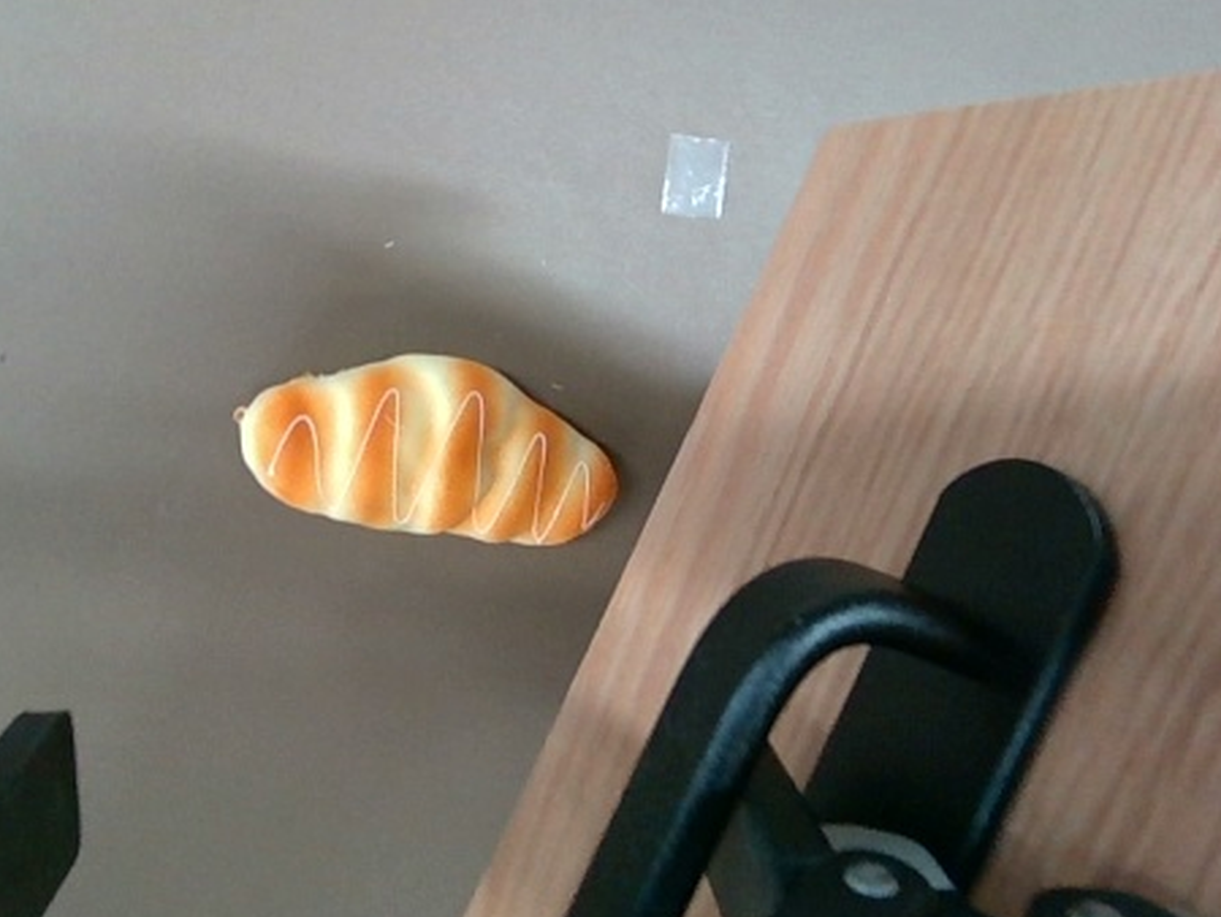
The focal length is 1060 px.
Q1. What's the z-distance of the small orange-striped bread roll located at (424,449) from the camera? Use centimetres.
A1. 35

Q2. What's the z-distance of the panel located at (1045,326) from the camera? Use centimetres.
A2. 15

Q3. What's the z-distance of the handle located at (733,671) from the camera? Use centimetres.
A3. 12

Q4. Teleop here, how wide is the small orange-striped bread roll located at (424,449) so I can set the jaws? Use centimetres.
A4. 6

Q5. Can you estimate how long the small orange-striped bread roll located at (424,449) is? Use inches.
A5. 5

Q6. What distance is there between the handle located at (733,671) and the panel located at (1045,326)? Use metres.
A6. 0.08

